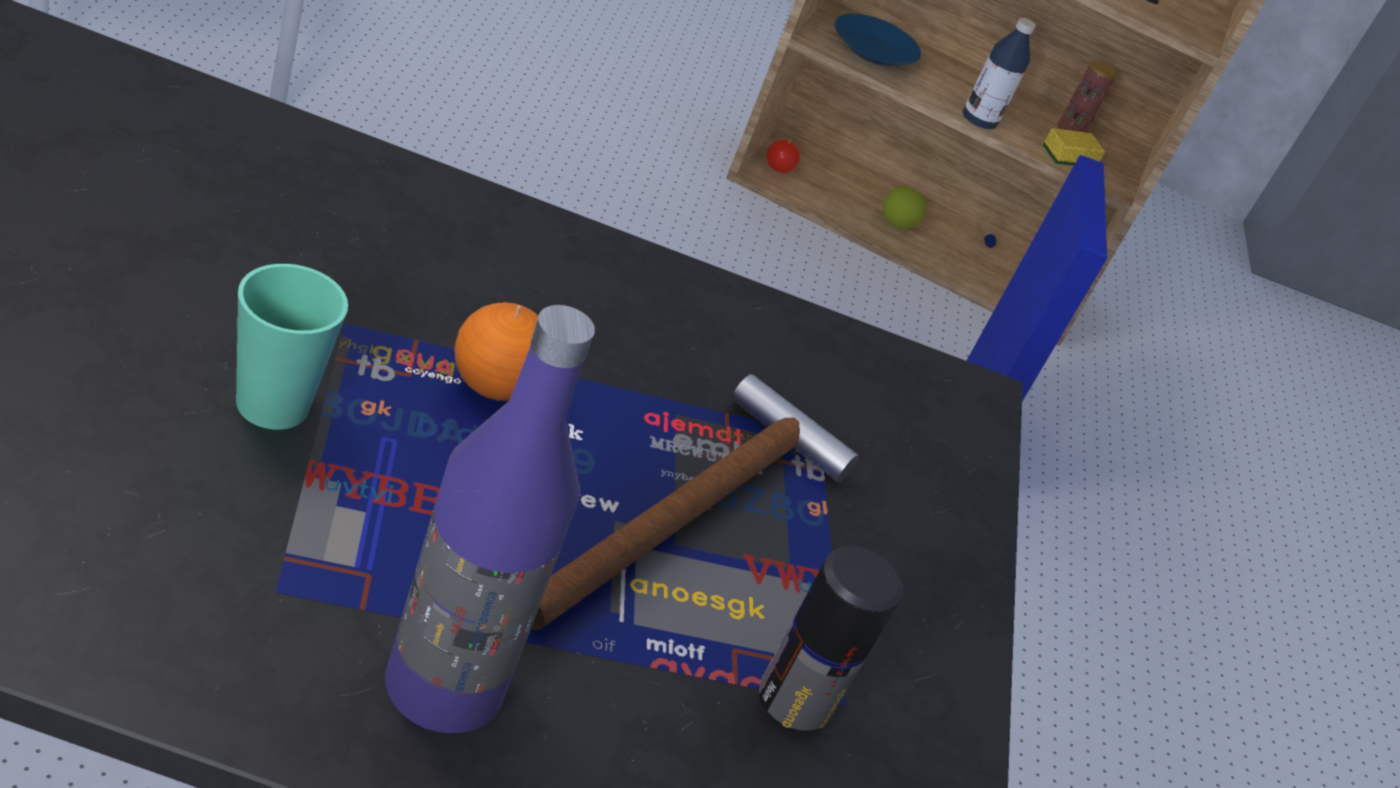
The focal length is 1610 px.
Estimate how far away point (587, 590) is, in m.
1.09
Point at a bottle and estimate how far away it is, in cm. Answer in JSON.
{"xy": [492, 542], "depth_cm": 88.2}
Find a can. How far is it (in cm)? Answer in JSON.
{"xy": [829, 638], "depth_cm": 101.5}
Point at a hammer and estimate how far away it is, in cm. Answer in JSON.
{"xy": [700, 494], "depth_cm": 118.4}
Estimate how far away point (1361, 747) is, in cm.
238.6
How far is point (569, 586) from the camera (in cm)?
107.7
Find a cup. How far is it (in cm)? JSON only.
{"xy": [281, 354], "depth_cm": 107.8}
